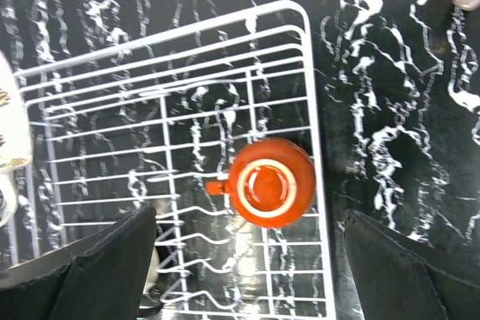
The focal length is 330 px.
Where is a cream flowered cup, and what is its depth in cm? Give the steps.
Pixel: (5, 143)
Opposite edges: (5, 58), (5, 224)
Span in the image = 224 - 58 = 166 px
True span ≈ 12.2 cm
Depth = focal length · true span / span in the image = 330 · 12.2 / 166 = 24.3 cm
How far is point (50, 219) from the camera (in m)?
0.490
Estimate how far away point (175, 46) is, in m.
0.411
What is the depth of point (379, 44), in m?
0.336
